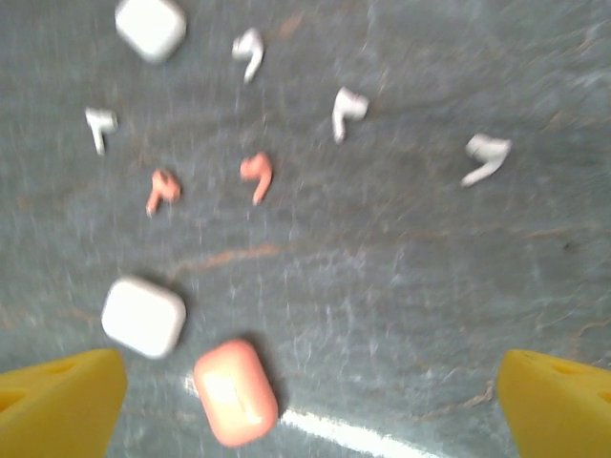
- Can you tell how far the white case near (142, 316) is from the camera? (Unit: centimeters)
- 25.2 cm
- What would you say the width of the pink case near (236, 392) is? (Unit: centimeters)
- 4.3 cm
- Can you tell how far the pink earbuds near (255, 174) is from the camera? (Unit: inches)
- 10.1 in
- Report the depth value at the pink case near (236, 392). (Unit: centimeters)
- 22.6 cm
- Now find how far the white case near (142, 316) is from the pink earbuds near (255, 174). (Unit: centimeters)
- 12.3 cm
